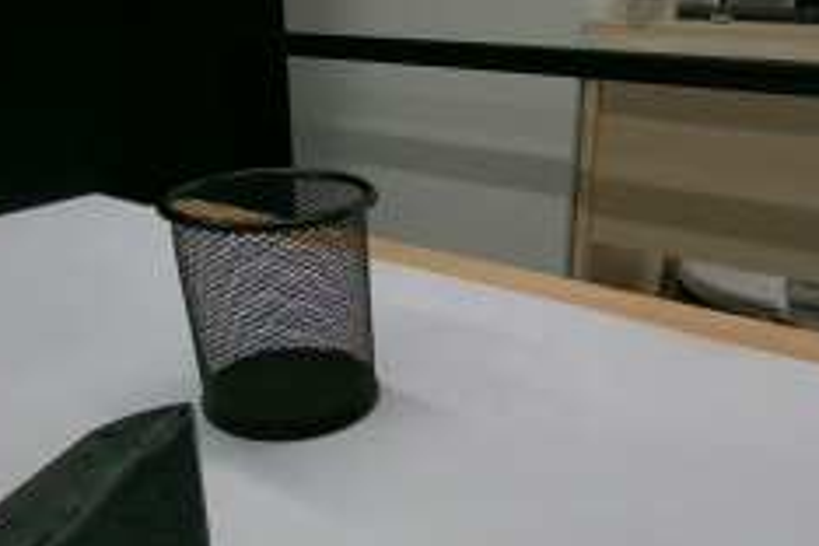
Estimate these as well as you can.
(1) Swinging the camera right or left would put the cup farther from the centre of view. Which is it?
[A] right [B] left
Solution: A
(2) Is the cup neither left of the centre nor in the exact middle of the photo?
[A] yes [B] no
Solution: B
